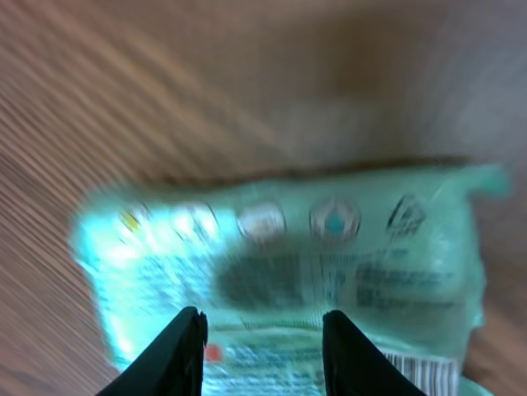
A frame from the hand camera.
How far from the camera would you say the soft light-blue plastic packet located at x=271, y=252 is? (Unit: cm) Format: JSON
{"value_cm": 10.8}

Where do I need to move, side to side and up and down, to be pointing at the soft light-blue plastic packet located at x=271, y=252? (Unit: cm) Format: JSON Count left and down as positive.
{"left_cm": 0.0, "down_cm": -1.1}

